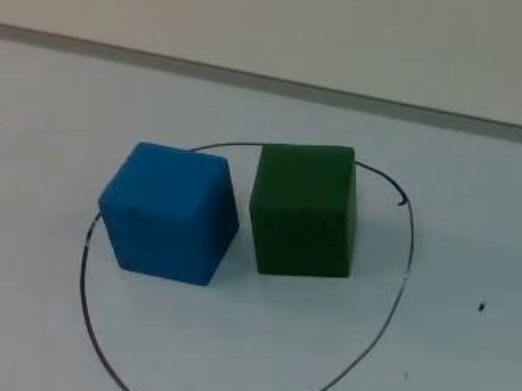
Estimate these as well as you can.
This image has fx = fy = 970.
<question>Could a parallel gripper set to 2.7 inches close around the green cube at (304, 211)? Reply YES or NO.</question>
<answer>YES</answer>
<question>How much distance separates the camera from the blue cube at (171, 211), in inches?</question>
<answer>18.7 inches</answer>
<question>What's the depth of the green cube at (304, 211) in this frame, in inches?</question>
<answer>18.7 inches</answer>
